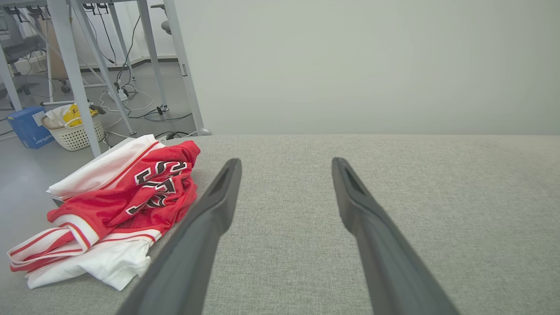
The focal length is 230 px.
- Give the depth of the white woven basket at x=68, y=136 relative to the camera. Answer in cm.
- Approximately 110.3cm.
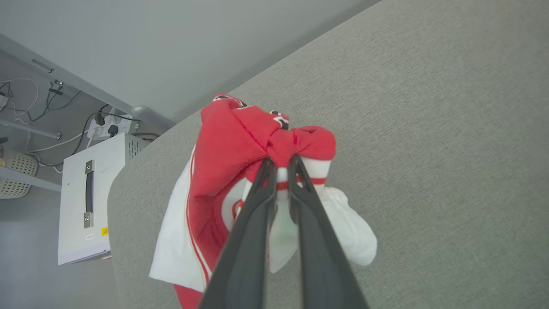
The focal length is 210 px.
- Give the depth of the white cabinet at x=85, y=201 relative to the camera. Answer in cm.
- Approximately 58.4cm.
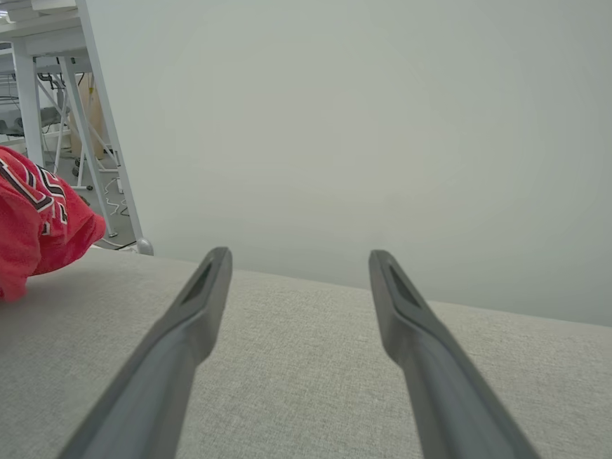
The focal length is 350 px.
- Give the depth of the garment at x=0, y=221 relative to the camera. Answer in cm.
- Approximately 28.1cm.
